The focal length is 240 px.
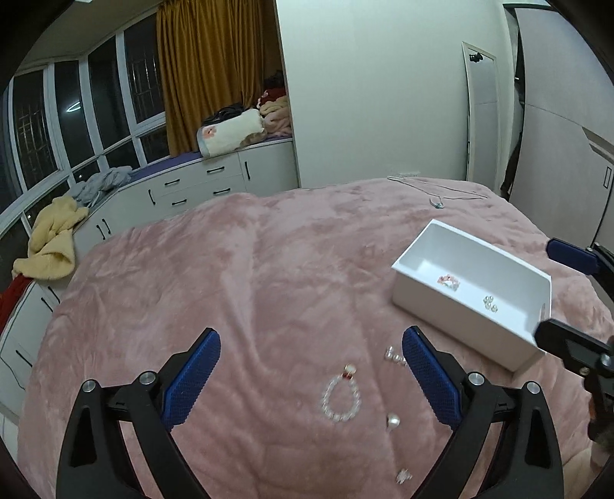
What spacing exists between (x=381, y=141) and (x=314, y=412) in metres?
1.362

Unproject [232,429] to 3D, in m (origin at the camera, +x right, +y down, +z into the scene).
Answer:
(-0.100, 0.215, 0.241)

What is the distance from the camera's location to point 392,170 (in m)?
1.322

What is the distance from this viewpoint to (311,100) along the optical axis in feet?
3.235

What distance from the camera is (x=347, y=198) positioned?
71.4cm

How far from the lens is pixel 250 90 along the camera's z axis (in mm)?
1415

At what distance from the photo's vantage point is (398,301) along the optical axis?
1.299 feet

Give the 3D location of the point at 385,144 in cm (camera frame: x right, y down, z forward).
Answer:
(44.8, -70.7, 120.8)

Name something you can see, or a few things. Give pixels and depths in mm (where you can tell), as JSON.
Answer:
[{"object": "thin chain necklace", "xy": [438, 191]}, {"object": "clear bead bracelet", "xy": [341, 398]}, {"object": "wardrobe", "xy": [561, 157]}, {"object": "white box", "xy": [474, 289], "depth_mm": 404}]

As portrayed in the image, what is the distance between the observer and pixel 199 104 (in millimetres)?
1475

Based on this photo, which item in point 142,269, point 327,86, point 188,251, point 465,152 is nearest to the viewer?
point 188,251

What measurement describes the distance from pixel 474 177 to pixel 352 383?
1798mm

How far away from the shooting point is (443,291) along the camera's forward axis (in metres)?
0.298

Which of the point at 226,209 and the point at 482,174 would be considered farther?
the point at 482,174

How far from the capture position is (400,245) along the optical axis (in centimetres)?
51.9

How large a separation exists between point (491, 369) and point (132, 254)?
3.082 ft

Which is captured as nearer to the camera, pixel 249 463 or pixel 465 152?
pixel 249 463

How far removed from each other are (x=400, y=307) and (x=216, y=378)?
1.067 feet
